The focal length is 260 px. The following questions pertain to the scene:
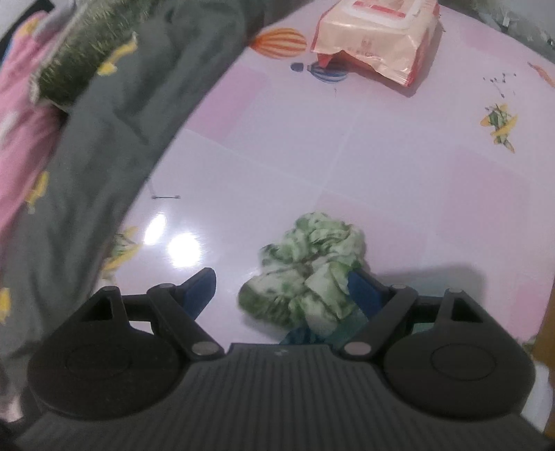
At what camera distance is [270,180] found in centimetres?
21.4

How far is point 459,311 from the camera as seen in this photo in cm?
7.0

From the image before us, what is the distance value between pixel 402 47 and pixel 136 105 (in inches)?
10.57

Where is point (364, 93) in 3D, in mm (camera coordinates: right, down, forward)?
(80, -118, 228)

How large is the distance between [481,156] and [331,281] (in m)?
0.18

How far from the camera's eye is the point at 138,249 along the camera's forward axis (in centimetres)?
21.2

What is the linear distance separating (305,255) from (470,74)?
11.28 inches

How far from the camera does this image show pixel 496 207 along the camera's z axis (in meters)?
0.17

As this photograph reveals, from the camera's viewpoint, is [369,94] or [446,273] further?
[369,94]

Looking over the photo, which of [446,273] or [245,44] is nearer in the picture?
[446,273]

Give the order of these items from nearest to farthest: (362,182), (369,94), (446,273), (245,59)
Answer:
1. (446,273)
2. (362,182)
3. (369,94)
4. (245,59)

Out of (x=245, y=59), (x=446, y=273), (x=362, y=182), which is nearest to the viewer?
(x=446, y=273)

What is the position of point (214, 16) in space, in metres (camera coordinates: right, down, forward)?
(-0.082, -0.237, 0.237)

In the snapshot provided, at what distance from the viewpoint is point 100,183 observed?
20.9cm

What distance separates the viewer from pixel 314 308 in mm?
149

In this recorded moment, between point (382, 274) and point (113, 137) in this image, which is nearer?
point (382, 274)

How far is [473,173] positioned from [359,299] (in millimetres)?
170

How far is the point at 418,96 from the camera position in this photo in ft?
0.71

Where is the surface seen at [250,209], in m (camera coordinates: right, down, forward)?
(-0.026, -0.004, 0.210)

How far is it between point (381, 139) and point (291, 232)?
11.5 centimetres

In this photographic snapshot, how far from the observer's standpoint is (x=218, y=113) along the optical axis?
241 mm

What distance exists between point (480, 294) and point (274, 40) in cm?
33.5

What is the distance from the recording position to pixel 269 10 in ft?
0.83
